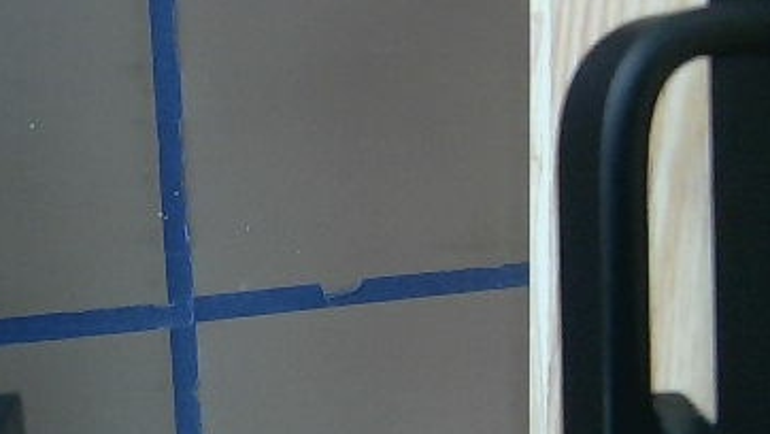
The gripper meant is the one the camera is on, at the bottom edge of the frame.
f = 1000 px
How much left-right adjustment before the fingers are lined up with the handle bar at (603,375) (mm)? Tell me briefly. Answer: About 38mm to the right, I think.
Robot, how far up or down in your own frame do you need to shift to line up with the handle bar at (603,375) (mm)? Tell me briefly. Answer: Just 16mm up.
